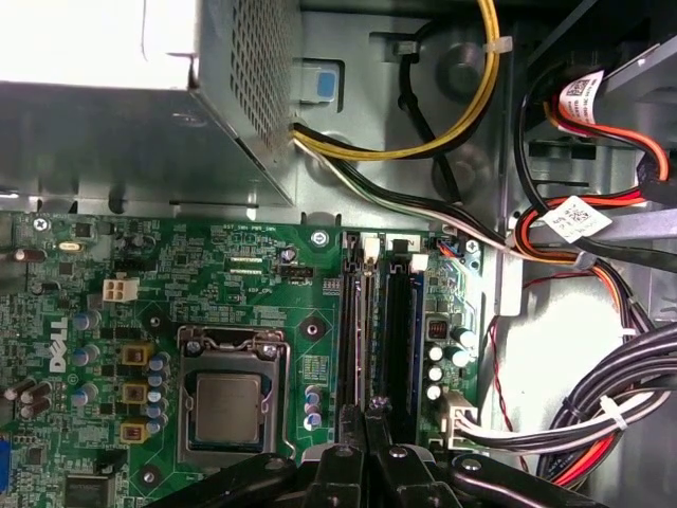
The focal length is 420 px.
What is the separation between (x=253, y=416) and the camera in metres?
0.195

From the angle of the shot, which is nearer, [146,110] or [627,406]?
[146,110]

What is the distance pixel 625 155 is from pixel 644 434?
0.481 feet

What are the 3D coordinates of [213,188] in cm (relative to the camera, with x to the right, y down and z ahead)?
(-4.7, -2.7, 15.8)

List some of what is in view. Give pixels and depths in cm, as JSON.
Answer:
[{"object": "processor socket", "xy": [229, 407], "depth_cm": 19.5}, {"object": "motherboard", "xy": [212, 280], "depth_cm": 20.0}]

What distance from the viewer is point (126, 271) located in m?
0.199

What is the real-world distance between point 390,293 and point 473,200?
0.067 metres

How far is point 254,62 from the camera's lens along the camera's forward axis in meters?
0.098

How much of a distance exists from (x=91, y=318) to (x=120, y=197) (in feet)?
0.194

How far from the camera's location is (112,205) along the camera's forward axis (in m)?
0.206

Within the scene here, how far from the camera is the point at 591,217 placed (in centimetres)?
12.2

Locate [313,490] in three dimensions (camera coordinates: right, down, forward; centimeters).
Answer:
(-0.5, 4.6, 8.3)

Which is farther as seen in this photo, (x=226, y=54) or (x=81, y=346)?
(x=81, y=346)

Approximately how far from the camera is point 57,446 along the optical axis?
0.200 meters

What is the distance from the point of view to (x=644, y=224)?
112 mm

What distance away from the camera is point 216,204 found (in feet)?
0.669

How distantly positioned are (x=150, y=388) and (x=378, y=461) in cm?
13.8

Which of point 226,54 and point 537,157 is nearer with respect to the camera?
point 226,54
